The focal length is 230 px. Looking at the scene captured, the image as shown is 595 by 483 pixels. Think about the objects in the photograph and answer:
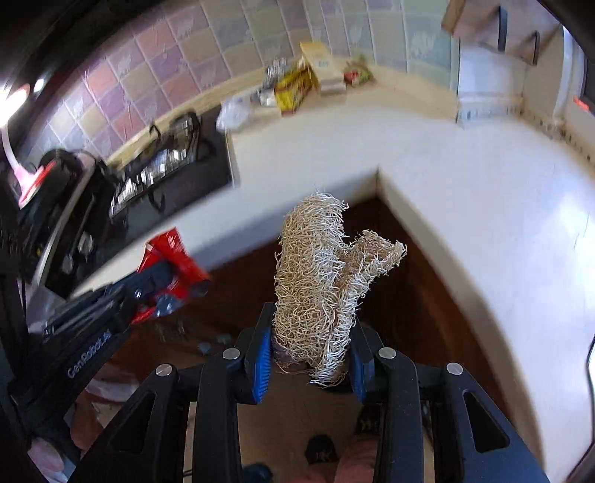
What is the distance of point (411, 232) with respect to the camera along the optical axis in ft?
0.70

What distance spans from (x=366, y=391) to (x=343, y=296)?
4.2 centimetres

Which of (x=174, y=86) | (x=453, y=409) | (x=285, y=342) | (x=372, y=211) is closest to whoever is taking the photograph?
(x=453, y=409)

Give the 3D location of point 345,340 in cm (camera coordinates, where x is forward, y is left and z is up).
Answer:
(8.8, -1.8, -3.6)

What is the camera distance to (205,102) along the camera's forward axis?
0.55 meters

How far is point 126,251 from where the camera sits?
26.6cm

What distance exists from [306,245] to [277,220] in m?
0.13

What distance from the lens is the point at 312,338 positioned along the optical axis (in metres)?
0.09

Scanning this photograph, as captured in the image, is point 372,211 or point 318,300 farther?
point 372,211

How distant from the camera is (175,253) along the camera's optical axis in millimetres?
132

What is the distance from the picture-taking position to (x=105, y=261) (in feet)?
0.90

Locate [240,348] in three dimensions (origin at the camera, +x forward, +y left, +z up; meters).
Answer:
(0.080, 0.023, -0.036)

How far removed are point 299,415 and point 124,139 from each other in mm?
1134

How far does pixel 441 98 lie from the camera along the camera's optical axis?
0.852 ft

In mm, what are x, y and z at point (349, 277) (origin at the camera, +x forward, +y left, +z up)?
(99, -21, -11)

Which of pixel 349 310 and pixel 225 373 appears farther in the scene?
pixel 349 310

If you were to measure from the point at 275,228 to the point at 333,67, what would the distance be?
33.2 centimetres

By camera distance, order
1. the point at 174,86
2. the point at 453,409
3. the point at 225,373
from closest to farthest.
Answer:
1. the point at 453,409
2. the point at 225,373
3. the point at 174,86

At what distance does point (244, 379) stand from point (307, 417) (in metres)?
0.80

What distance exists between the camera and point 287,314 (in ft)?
0.32

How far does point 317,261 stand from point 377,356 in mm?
50

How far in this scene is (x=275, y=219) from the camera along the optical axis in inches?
9.18
